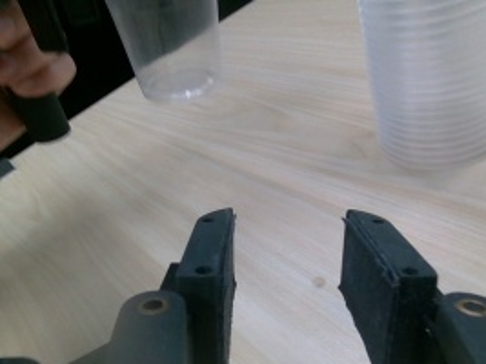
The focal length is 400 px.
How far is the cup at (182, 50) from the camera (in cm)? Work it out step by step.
Physical size ≈ 4.8 cm
Endpoints: (126, 50), (219, 50)
Size in the image = 219 − 126 = 93 px
Depth = focal length × physical size / size in the image = 400 × 4.8 / 93 = 20.6 cm
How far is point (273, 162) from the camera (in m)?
0.269
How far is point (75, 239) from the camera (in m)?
0.285
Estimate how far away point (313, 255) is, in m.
0.201
